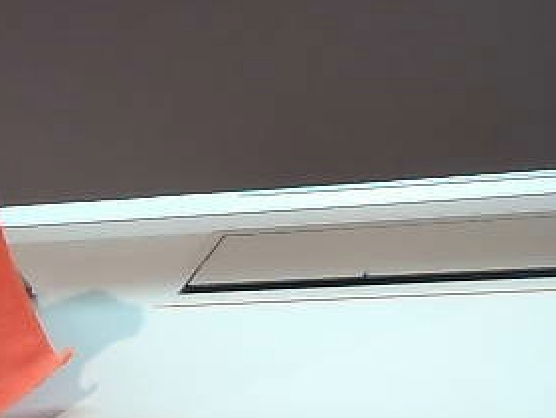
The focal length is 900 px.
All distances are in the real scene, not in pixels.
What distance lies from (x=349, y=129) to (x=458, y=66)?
9.1 centimetres

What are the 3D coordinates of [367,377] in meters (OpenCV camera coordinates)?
(0.045, 0.086, 0.456)

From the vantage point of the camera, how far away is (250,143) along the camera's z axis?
670 millimetres

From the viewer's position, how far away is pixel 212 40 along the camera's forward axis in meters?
0.645

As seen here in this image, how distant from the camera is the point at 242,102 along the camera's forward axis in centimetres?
65.8

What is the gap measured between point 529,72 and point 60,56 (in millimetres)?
338

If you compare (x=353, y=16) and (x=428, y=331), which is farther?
(x=353, y=16)

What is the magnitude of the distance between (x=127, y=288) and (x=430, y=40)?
10.33 inches

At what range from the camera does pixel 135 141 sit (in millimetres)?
694

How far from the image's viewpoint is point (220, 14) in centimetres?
63.6

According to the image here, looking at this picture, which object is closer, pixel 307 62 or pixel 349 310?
pixel 349 310

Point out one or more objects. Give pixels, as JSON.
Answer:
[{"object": "flat cable hatch", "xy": [489, 246]}]

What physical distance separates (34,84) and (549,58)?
375mm

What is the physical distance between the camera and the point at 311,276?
580mm

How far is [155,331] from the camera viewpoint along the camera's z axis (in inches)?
21.52

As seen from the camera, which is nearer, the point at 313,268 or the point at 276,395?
the point at 276,395

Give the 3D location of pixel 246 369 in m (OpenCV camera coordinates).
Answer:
(-0.017, 0.086, 0.487)

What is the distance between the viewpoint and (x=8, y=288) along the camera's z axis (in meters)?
0.476
